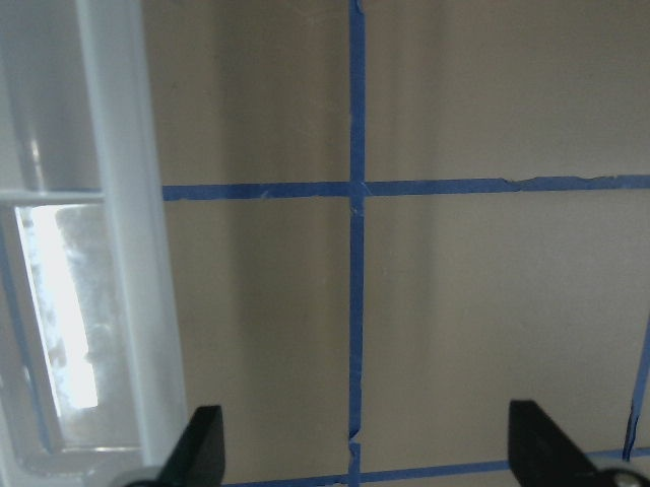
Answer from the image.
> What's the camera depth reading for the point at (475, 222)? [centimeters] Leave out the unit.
34
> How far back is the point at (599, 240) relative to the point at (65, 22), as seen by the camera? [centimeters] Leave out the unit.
8
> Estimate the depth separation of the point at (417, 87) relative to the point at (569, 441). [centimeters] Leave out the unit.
19
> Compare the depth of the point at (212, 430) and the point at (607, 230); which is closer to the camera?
point at (212, 430)
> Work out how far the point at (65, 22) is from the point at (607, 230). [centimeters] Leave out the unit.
39
